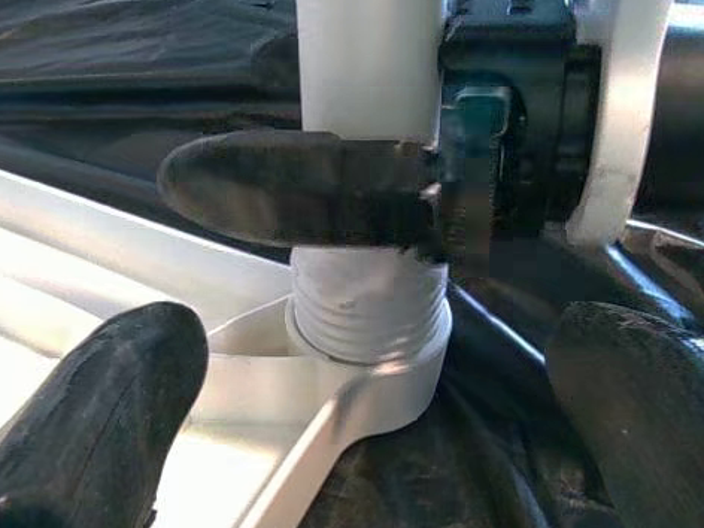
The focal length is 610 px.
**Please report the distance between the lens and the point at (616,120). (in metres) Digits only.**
0.123

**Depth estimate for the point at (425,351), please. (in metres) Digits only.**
0.197

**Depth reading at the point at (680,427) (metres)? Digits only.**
0.071

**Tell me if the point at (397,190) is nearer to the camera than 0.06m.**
No.

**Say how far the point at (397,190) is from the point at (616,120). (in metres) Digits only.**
0.047

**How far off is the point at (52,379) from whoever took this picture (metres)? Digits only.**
0.070

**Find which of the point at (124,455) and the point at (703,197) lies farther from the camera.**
point at (703,197)

